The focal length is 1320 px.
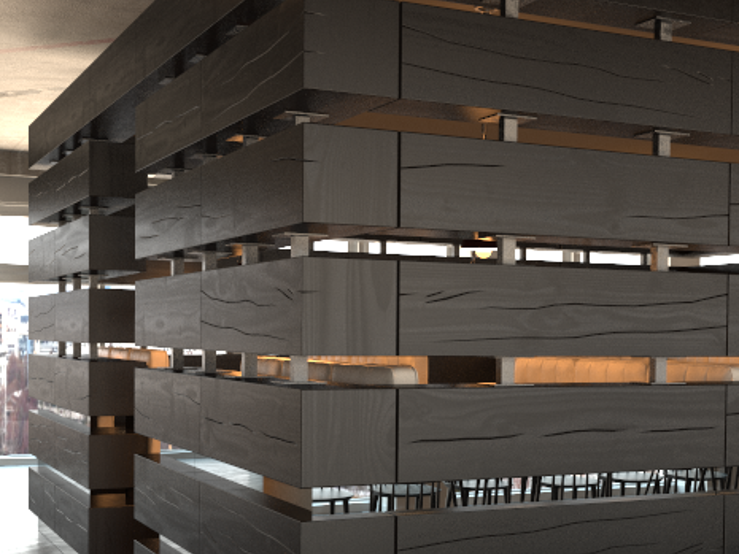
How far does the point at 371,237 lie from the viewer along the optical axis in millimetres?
10191

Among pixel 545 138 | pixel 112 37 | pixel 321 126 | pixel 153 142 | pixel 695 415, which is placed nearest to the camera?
pixel 321 126

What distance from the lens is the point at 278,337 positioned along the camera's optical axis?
4152 mm

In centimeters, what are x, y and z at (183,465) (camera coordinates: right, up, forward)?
(-72, -77, 554)

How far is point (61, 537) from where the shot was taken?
8.19m

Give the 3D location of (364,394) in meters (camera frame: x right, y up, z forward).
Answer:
(0.00, -0.35, 4.00)

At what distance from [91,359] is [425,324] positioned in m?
4.18

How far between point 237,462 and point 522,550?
1.03m

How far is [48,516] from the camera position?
28.5 ft

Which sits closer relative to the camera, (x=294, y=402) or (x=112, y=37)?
(x=294, y=402)

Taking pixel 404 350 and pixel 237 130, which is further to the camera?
pixel 237 130

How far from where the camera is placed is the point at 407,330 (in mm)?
4046

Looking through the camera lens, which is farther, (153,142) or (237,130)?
(153,142)

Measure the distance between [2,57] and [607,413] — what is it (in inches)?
239

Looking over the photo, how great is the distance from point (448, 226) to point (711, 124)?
1.05 metres

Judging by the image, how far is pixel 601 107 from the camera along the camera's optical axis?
4304 millimetres

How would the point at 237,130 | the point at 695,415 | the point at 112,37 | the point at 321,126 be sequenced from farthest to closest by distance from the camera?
the point at 112,37
the point at 237,130
the point at 695,415
the point at 321,126

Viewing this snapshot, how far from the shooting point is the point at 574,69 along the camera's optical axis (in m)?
4.27

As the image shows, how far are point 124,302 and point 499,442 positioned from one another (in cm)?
371

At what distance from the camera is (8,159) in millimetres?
13940

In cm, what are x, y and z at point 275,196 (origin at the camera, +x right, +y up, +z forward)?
(-27, 24, 421)

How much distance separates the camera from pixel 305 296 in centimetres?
395

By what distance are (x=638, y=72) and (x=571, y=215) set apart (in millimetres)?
545
